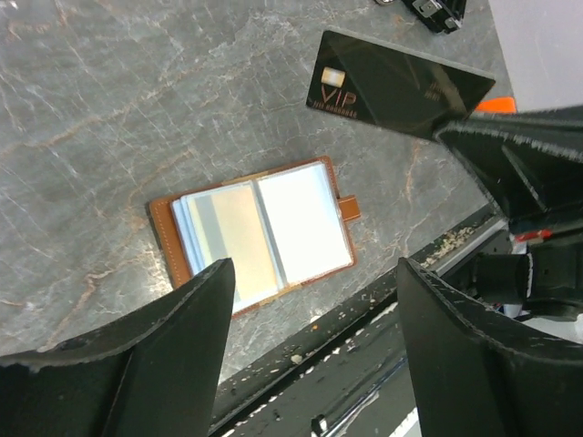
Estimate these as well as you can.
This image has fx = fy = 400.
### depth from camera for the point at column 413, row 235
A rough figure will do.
45 cm

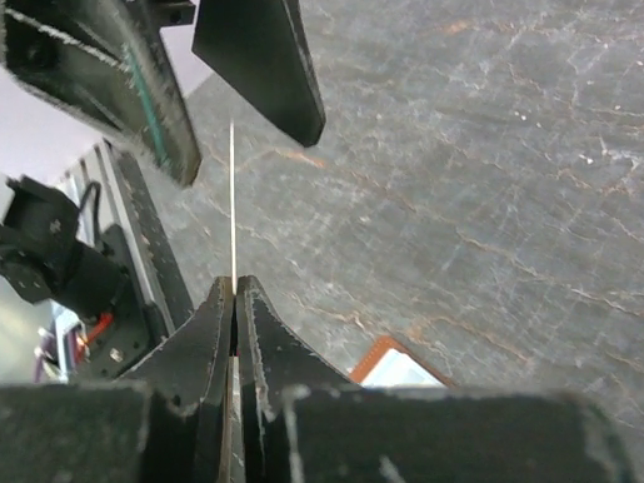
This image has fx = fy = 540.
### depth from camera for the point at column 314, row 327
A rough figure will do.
39 cm

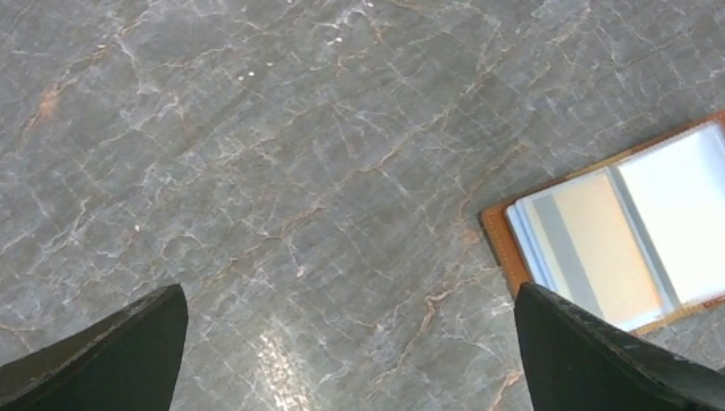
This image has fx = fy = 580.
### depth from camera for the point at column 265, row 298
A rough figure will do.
35 cm

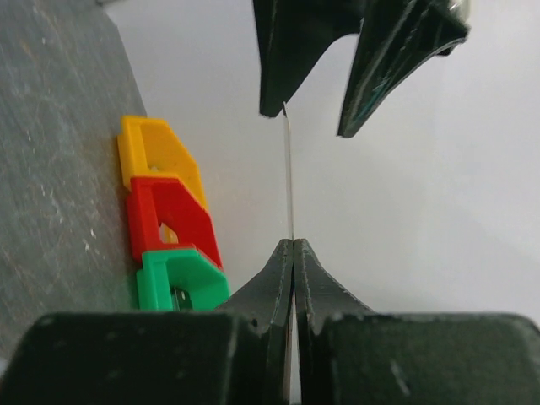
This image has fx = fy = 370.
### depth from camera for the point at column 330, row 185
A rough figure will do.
76 cm

